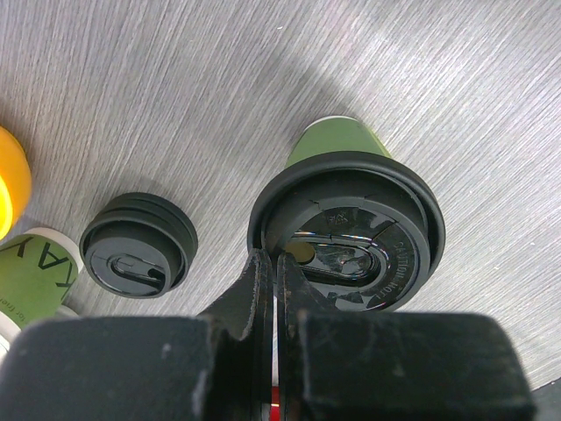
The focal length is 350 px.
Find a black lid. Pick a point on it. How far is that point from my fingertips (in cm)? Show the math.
Where the fingertips would meet: at (273, 254), depth ≈ 14.9 cm
Black lid: at (138, 245), depth ≈ 26.1 cm
Ahead = object depth − fingertip depth = 26.1 − 14.9 = 11.2 cm
Right of the fingertips ≈ -10.5 cm
Down from the fingertips ≈ 0.7 cm
Distance = √(ahead² + right² + down²) = √(11.2² + (-10.5)² + 0.7²) = 15.4 cm
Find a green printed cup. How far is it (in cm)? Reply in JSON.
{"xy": [41, 265], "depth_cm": 28.2}
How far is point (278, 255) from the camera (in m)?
0.139
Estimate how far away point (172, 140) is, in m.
0.263
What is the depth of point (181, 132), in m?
0.259
